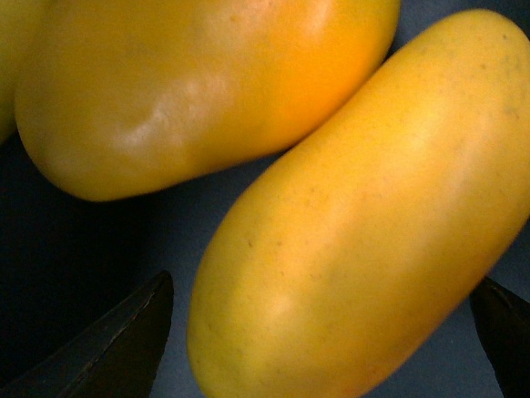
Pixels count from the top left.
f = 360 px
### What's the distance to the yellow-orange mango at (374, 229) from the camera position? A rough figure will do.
About 0.07 metres

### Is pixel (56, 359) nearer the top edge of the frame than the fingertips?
No

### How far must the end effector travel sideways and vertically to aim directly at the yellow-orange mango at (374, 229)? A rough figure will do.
Right: 0.01 metres, up: 0.03 metres

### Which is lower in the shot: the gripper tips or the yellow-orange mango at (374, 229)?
The gripper tips

